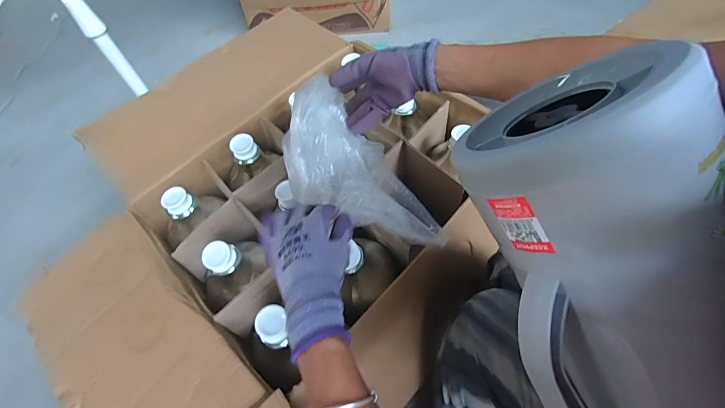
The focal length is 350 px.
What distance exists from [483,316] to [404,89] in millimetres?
287

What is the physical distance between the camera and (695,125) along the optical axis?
0.182m

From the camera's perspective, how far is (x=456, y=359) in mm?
414

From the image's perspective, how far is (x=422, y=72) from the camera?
1.418ft

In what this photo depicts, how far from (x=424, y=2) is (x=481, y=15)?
0.894 feet

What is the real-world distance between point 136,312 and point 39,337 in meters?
0.171

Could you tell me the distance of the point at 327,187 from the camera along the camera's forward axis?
486mm

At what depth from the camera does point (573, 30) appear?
1709 millimetres

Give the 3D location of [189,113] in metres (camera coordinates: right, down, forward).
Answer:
(-0.384, -0.201, 0.785)

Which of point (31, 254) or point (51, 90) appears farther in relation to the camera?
point (51, 90)

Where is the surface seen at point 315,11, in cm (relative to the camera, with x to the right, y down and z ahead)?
(-18.2, -74.9, 137.9)

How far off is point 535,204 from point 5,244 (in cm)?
147.5

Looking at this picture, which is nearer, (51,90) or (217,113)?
(217,113)

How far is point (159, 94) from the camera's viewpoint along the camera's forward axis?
2.493 ft

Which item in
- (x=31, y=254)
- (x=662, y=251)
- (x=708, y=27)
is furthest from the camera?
(x=31, y=254)

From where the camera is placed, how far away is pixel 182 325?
0.495 meters

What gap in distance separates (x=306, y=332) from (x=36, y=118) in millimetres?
1647

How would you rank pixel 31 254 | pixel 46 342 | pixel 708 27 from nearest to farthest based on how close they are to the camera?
pixel 46 342, pixel 708 27, pixel 31 254

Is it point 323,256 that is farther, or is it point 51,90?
point 51,90

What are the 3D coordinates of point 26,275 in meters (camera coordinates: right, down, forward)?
(-0.982, 0.208, 1.031)

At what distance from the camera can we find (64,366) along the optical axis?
516mm

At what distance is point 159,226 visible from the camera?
2.216 feet

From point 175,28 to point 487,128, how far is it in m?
1.906
